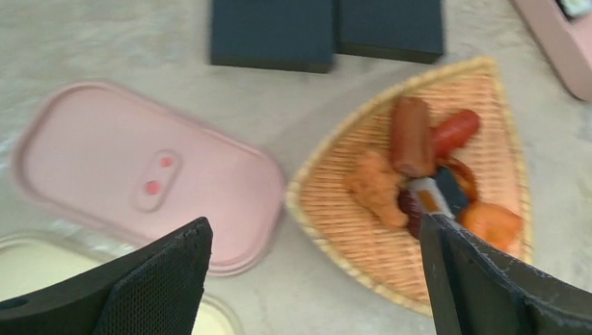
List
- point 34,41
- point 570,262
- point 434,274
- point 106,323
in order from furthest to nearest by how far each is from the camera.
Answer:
1. point 570,262
2. point 34,41
3. point 434,274
4. point 106,323

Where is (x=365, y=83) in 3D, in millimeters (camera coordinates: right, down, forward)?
(63, -75, 362)

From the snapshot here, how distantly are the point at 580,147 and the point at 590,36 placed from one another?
12.8 centimetres

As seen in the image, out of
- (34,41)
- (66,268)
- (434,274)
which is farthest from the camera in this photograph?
(34,41)

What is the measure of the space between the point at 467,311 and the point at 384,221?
22.4cm

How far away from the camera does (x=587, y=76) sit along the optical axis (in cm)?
36.3

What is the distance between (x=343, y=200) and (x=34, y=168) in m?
0.22

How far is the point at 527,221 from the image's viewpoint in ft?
1.12

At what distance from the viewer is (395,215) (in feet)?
1.04

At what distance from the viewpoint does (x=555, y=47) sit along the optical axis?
0.38 metres

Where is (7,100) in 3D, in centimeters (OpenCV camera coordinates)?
(-20.3, -4.8, 31.5)

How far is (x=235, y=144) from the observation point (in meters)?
0.33

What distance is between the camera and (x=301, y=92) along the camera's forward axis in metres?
0.35

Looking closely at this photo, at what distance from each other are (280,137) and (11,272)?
0.666 feet

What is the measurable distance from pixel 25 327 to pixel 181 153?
10.56 inches

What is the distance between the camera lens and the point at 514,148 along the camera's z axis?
0.35 meters

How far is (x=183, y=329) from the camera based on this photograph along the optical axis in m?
0.12

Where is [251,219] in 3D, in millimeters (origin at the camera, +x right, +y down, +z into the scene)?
(-33, 39, 326)

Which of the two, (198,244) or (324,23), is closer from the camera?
(198,244)

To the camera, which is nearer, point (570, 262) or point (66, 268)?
point (66, 268)

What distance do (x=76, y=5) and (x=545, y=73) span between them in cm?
43.1

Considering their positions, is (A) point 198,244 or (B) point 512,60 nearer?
(A) point 198,244

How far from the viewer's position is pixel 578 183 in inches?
15.19
